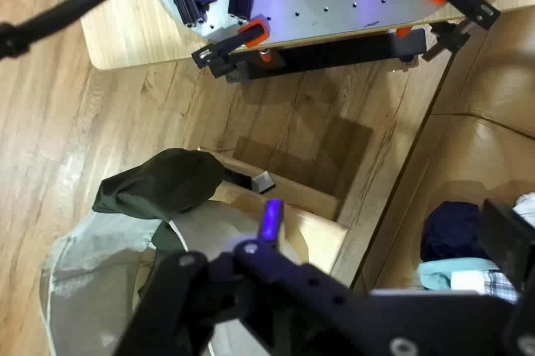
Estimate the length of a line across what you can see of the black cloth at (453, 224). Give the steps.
Actual size ≈ 12.9 cm
Edges: (452, 202), (455, 258)
Size in the image = sqrt((455 - 452)^2 + (258 - 202)^2) = 56 px
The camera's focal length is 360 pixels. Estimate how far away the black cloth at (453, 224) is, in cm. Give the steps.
Depth = focal length * actual size / size in the image = 360 * 12.9 / 56 = 82.9 cm
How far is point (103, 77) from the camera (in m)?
1.149
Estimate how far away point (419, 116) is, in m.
1.302
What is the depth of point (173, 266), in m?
0.104
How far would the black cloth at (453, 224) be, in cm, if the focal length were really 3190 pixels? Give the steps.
Depth = focal length * actual size / size in the image = 3190 * 12.9 / 56 = 734.8 cm
